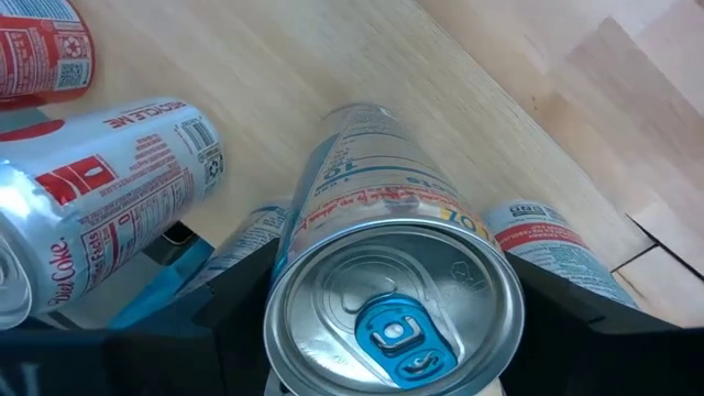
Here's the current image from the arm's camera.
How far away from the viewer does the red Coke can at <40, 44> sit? I'd estimate 169 mm.
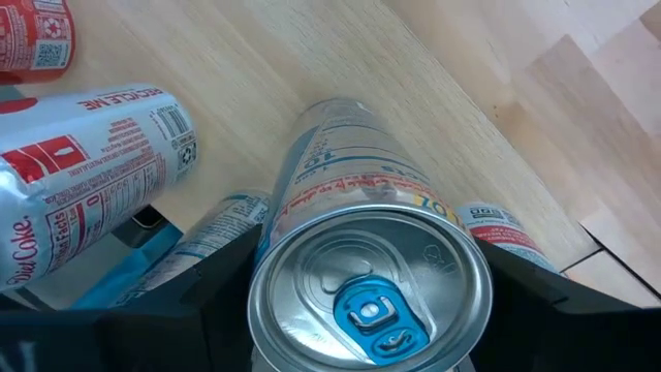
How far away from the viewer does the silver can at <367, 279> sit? I'd estimate 70 mm.
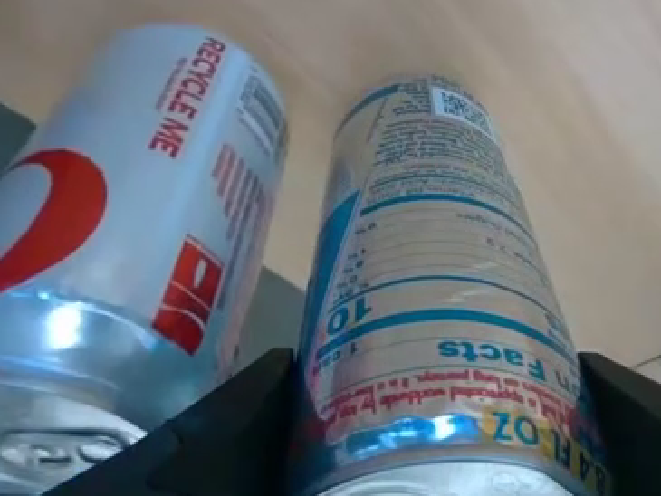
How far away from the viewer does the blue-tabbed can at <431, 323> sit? I'd estimate 85 mm.
